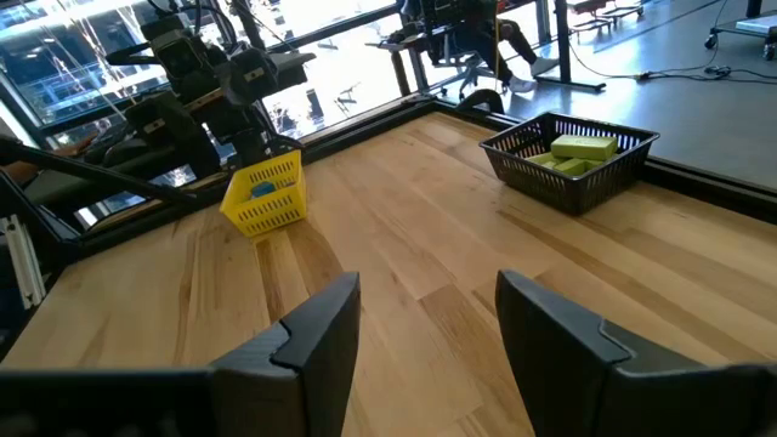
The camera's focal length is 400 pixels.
> In the direction the gripper is pointing, how far off is the lime green block at x=586, y=147?
[A] 323 millimetres
[B] 596 millimetres
A
> Tell me which way, left or right, the TCP should go for the lime green block at x=586, y=147.
[A] right
[B] left
A
